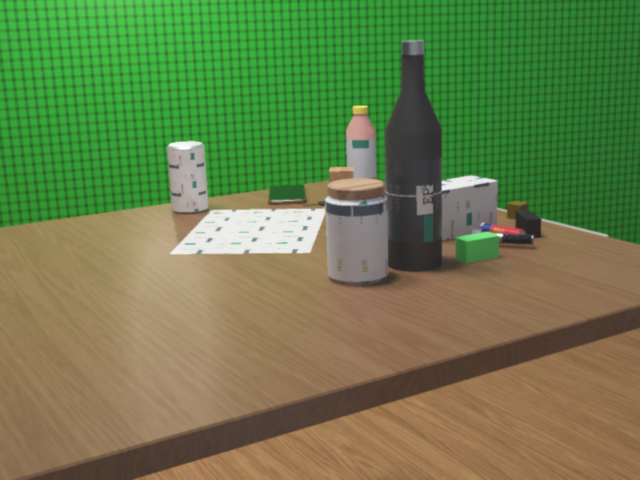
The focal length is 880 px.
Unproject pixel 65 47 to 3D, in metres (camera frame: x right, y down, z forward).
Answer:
(-1.011, -0.765, 3.495)

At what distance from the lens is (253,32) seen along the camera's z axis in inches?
144.92

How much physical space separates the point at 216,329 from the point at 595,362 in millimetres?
2376

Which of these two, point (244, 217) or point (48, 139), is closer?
point (244, 217)

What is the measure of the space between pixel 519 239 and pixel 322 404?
0.56 meters

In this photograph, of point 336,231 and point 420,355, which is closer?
point 420,355

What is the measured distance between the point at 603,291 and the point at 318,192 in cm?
75.5

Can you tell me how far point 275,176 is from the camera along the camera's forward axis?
151.62 inches

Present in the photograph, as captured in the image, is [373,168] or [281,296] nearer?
[281,296]

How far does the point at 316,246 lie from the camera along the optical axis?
1325 mm

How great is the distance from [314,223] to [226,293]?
38.3 cm

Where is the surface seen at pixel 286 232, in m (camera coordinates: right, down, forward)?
(-0.054, -0.012, 1.415)

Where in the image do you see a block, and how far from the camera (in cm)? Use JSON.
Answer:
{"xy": [528, 222], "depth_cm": 132.1}

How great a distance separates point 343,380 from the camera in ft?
2.75

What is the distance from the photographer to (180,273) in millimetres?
1210

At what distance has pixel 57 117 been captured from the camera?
354.8 cm

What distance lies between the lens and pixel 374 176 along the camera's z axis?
5.840 ft

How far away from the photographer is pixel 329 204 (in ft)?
3.67
